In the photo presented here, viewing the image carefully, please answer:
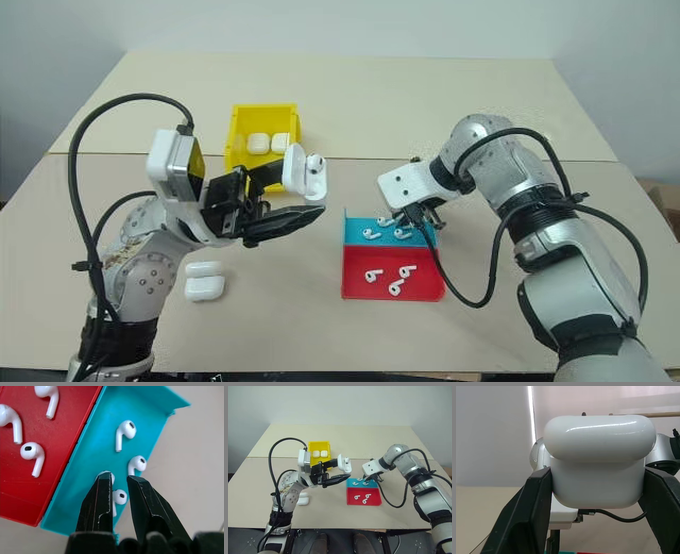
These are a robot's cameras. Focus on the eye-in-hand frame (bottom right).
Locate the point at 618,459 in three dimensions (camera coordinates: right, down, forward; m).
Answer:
(0.023, -0.005, 0.079)

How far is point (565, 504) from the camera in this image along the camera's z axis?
0.325 feet

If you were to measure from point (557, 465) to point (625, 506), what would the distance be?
4.3 cm

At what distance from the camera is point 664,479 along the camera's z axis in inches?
2.93

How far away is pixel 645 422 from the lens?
0.242 ft

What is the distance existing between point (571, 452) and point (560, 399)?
1.015m

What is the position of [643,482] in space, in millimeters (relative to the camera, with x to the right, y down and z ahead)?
(41, 7, 93)

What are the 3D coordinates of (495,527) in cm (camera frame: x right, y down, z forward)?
(-2.5, 2.0, 6.4)

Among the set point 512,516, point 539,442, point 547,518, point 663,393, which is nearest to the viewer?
point 512,516

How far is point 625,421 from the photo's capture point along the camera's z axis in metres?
0.075

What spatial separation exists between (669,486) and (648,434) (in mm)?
23

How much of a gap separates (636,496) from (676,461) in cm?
22.0

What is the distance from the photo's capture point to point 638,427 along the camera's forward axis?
7.3 cm

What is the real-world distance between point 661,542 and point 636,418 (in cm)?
5.5

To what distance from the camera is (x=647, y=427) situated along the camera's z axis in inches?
2.87

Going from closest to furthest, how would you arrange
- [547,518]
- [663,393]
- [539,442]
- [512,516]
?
[512,516]
[547,518]
[539,442]
[663,393]

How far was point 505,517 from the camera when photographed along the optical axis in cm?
6.5

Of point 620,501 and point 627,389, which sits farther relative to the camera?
point 627,389

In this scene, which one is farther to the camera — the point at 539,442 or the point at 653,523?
the point at 539,442

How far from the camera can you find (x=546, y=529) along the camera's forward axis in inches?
3.41

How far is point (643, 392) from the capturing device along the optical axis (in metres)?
0.884

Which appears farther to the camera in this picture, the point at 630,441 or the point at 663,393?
the point at 663,393
